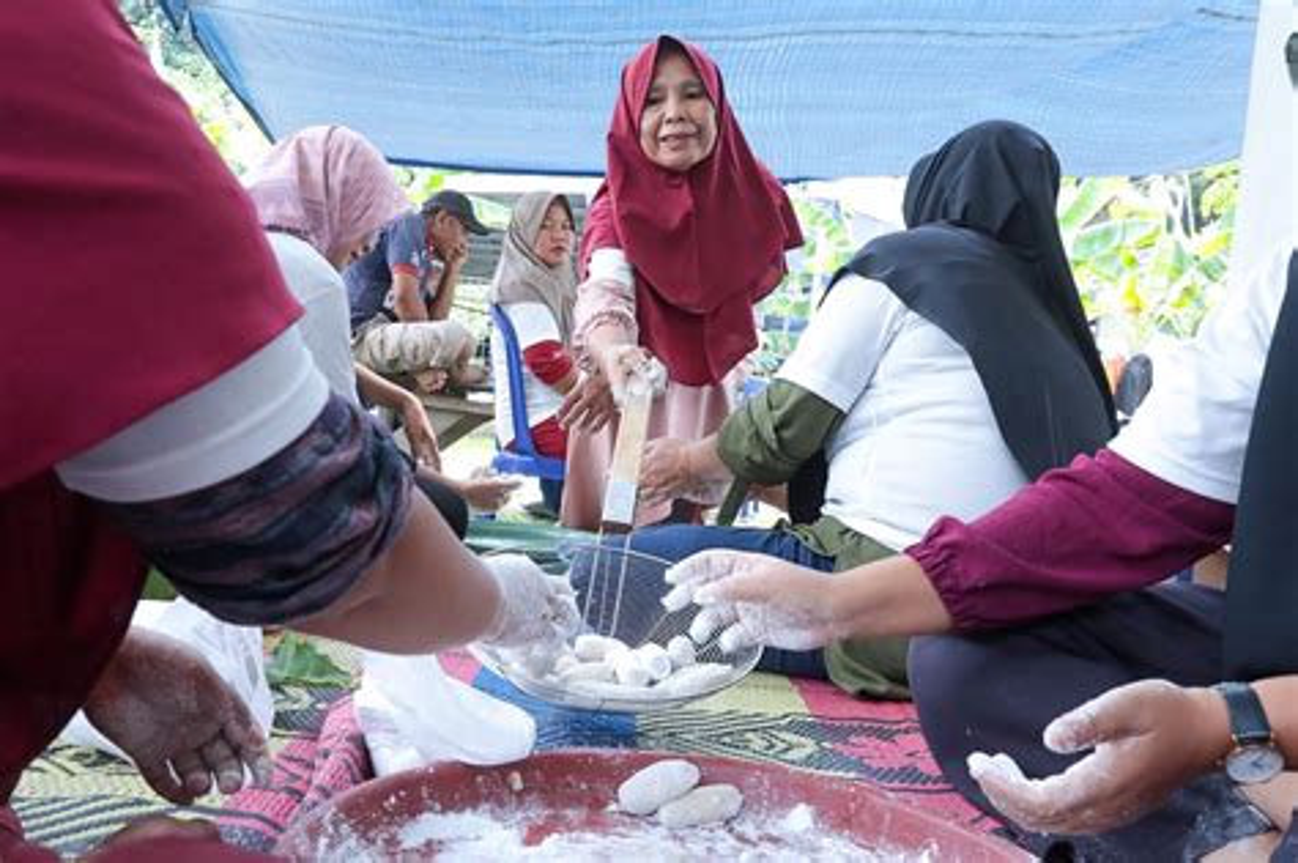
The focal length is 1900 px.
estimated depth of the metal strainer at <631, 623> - 1.96 m
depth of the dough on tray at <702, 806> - 1.41 m
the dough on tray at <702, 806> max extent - 0.06 m
